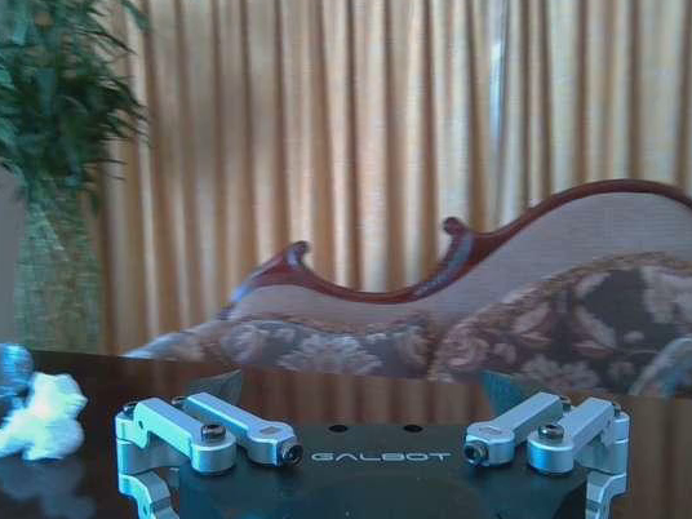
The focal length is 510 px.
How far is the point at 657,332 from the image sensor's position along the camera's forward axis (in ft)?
4.216

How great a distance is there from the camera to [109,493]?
36.1 centimetres

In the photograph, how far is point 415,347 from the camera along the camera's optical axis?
5.065ft

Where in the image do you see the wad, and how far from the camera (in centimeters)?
(35,420), 41.1 centimeters

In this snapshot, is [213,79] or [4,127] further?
[213,79]

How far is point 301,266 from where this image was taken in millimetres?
1895

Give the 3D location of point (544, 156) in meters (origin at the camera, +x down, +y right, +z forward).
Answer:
(-0.432, 0.834, 2.137)

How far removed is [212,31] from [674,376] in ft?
7.826

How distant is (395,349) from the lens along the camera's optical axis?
1542mm

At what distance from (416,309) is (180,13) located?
6.318ft

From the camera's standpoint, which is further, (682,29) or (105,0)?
(105,0)

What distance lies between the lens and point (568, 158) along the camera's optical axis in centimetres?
212.6

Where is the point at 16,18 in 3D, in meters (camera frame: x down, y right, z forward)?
(-0.931, -1.274, 1.923)

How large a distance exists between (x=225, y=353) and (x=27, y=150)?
44.28 inches

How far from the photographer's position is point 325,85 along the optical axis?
234.9 cm

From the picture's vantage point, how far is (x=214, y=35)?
8.100ft

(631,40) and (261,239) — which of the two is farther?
(261,239)

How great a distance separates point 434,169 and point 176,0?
1.551 metres
